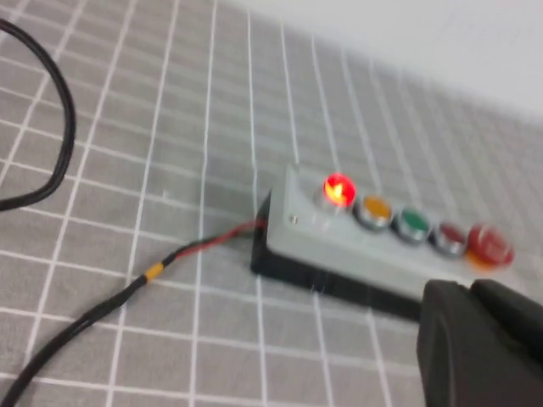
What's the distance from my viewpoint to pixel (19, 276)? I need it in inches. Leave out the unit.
12.7
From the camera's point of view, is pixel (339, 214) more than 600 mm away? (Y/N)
N.
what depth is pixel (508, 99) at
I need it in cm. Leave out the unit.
81.2
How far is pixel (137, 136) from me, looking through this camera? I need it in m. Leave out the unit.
0.444
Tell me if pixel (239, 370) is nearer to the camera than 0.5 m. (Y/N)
Y.
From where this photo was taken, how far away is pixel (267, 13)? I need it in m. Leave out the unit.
0.707
